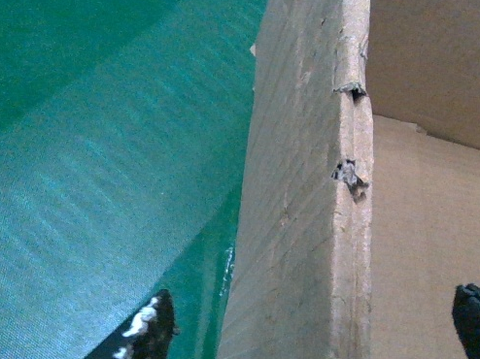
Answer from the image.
Moving straight along its axis, the tool tip reaches the level of the conveyor at (x=82, y=166) after 0.175 m.
The side of the gripper that the conveyor at (x=82, y=166) is on is the left.
